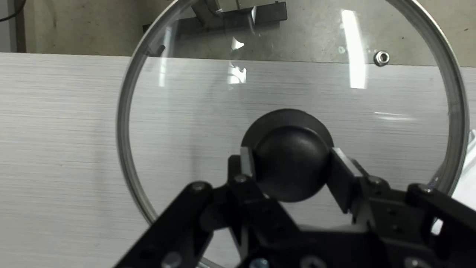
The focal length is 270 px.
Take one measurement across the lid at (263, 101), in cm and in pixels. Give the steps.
Real size ≈ 23.6 cm
Edges: (118, 116), (461, 81)
Size in the image = √((461 − 118)² + (116 − 81)²) = 345 px
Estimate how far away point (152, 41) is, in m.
0.195
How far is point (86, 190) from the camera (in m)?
0.362
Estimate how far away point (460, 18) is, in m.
1.160
